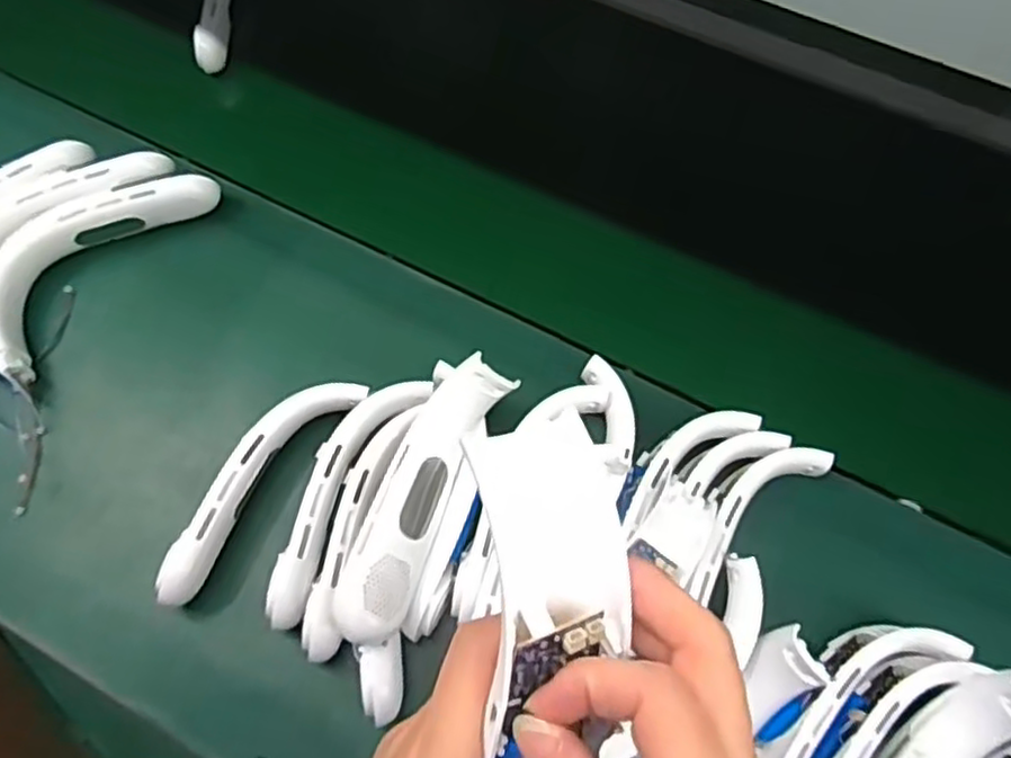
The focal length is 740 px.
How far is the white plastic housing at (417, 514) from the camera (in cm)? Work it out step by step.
Edge pixels: (484, 363), (349, 642)
Physical span ~ 21.5 cm
Span in pixels = sqrt((484 - 349)**2 + (642 - 363)**2) = 310 px
Depth = focal length * physical span / span in pixels = 740 * 21.5 / 310 = 51.3 cm
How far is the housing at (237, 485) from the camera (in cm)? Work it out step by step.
Edge pixels: (344, 382), (157, 601)
Physical span ~ 21.7 cm
Span in pixels = sqrt((344 - 157)**2 + (601 - 382)**2) = 288 px
Depth = focal length * physical span / span in pixels = 740 * 21.7 / 288 = 55.8 cm
